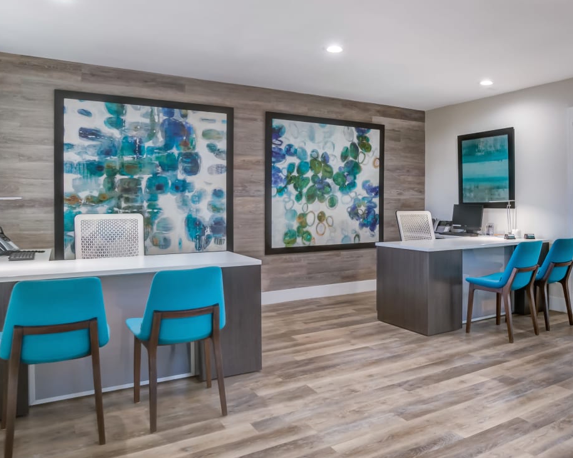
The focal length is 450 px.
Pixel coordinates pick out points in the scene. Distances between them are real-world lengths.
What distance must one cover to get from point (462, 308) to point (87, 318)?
3.54 m

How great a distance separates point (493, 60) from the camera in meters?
4.12

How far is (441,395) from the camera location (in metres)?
2.78

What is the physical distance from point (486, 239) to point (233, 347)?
3.16 meters

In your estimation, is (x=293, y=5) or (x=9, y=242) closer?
(x=293, y=5)

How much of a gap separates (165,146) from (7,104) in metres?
1.38

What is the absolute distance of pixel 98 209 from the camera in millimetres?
4336

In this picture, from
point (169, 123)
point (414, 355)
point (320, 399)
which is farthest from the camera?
point (169, 123)

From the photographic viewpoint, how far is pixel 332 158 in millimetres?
5667

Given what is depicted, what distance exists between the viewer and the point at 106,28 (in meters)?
3.42

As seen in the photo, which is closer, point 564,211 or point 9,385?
point 9,385

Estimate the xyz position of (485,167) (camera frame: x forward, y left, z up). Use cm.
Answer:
(561, -252, 77)

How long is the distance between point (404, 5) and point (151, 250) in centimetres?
320

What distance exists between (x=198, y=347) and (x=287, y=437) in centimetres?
101

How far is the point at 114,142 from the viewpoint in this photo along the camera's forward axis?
4.38m

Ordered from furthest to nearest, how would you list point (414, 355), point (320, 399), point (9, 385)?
point (414, 355), point (320, 399), point (9, 385)

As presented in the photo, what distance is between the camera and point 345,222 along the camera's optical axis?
5825 millimetres

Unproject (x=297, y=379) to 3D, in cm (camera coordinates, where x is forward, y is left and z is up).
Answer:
(307, -8, -104)

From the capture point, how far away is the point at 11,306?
2030 millimetres

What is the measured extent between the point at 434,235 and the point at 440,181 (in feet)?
3.40

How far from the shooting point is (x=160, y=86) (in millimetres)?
4609

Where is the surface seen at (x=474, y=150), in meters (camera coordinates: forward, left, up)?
(5.74, -2.43, 1.02)
